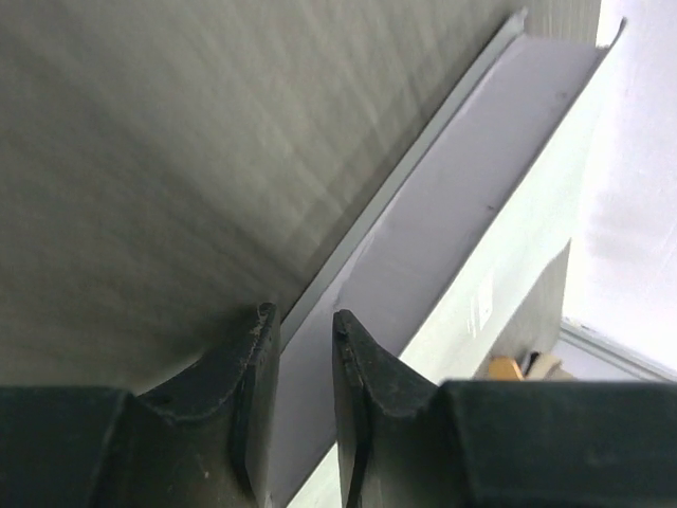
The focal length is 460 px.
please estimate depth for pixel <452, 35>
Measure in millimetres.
168 mm
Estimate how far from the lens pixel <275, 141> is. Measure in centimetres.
12.1 cm
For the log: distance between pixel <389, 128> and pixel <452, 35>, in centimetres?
4.3 cm
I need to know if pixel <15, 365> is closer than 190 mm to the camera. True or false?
true
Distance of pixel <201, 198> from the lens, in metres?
0.110 m
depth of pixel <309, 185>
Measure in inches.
5.5 in
